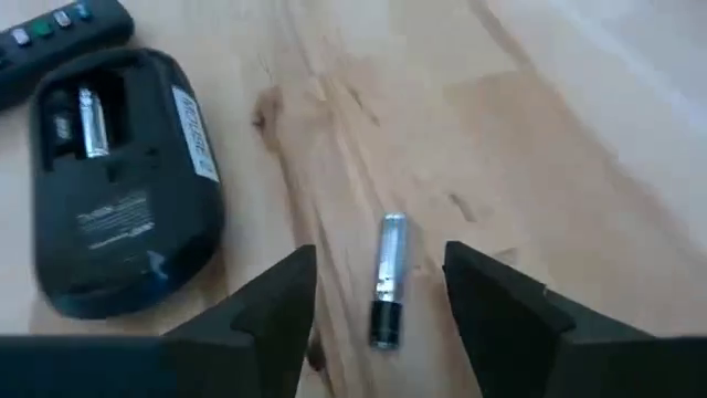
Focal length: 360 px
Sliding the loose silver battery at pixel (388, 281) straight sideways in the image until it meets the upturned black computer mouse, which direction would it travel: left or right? Left
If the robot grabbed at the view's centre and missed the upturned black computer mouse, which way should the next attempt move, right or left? Left
